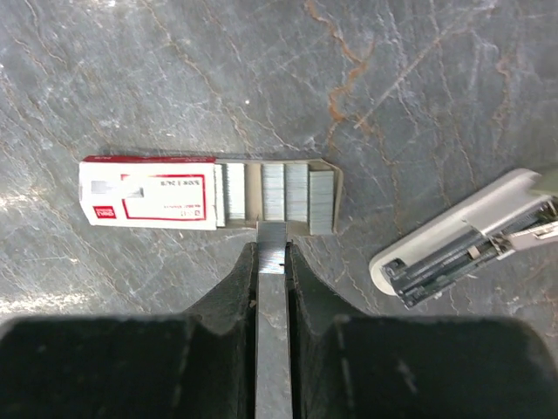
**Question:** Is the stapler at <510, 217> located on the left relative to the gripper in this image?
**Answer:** no

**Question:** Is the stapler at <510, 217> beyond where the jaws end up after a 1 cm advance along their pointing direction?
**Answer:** yes

